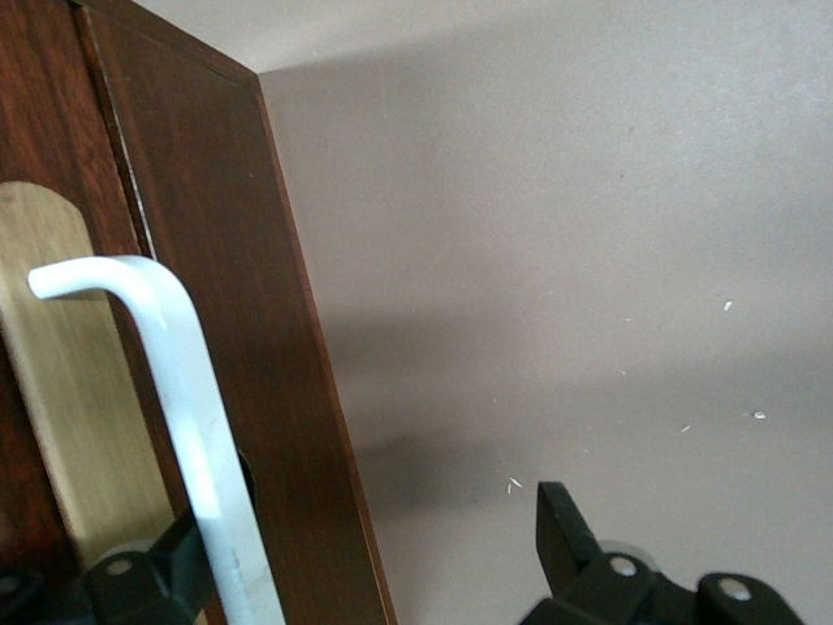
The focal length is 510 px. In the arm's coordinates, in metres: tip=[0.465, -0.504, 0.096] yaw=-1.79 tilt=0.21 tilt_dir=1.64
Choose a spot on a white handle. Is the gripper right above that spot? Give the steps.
White handle: at (158, 300)
Spot straight below the gripper: (442, 405)
Error right in the image ≈ -0.038 m
Error up in the image ≈ 0.074 m
Image right, in the arm's axes = (cos(yaw), sin(yaw)) = (cos(-1.79), sin(-1.79)) = (-0.217, -0.976)
Image up, in the arm's axes = (-sin(yaw), cos(yaw)) = (0.976, -0.217)
Move = error right * image right + error up * image up = -0.038 * (-0.217, -0.976) + 0.074 * (0.976, -0.217) = (0.080, 0.021) m
New position = tip + move = (0.465, -0.504) + (0.080, 0.021) = (0.545, -0.483) m
Distance to move = sqrt(0.080^2 + 0.021^2) = 0.083 m
Lined up (within 0.02 m)? 0.083 >= 0.02, so no
